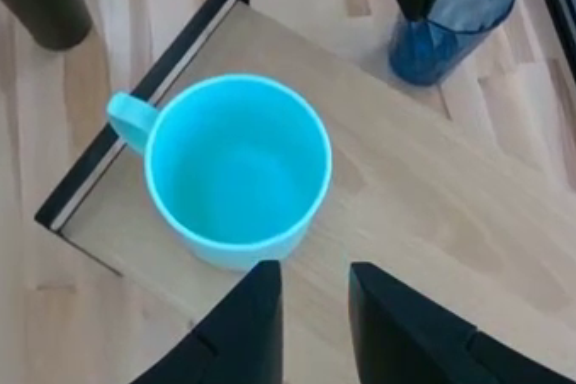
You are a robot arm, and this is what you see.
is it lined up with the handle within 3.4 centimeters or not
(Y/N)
N
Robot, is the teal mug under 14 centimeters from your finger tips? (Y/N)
N
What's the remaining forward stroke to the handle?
17.4 centimeters
